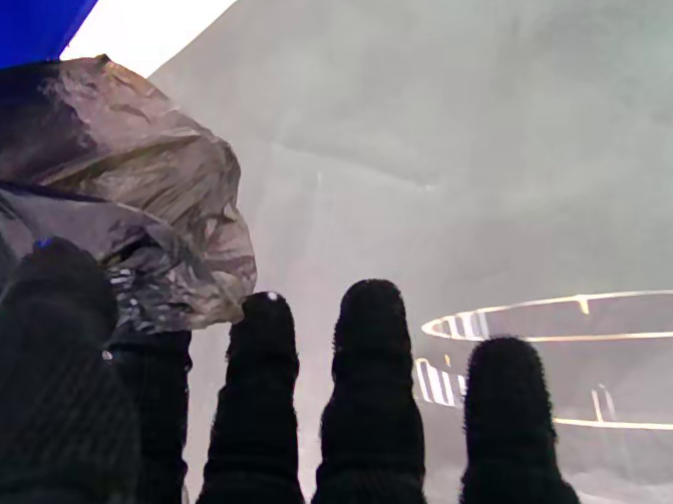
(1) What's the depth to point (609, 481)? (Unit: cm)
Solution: around 56.4 centimeters
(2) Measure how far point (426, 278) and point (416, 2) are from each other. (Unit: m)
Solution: around 0.293 meters
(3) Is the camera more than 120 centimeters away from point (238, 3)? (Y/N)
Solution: N
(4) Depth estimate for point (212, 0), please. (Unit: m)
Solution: around 0.684 meters
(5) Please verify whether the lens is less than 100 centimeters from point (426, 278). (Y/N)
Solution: Y
